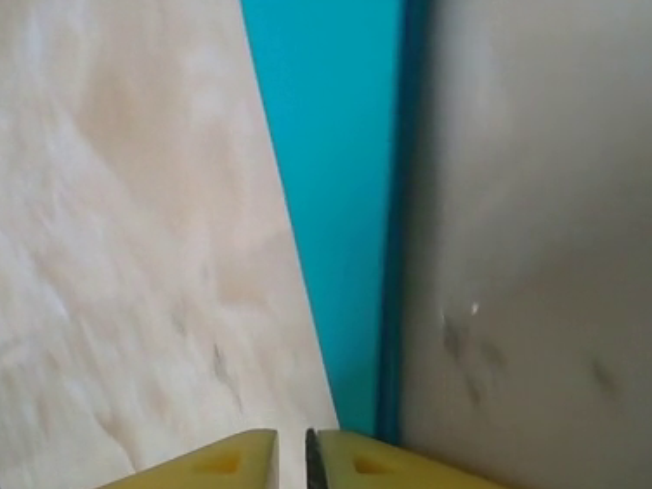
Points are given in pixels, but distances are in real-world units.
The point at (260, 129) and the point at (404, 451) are 5 centimeters apart.
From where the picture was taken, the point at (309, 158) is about 8 centimeters away.
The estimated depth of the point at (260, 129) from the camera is 10 centimeters.
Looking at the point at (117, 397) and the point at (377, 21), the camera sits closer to the point at (377, 21).
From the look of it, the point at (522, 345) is 7 centimeters from the camera.
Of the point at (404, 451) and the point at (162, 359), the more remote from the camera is the point at (162, 359).
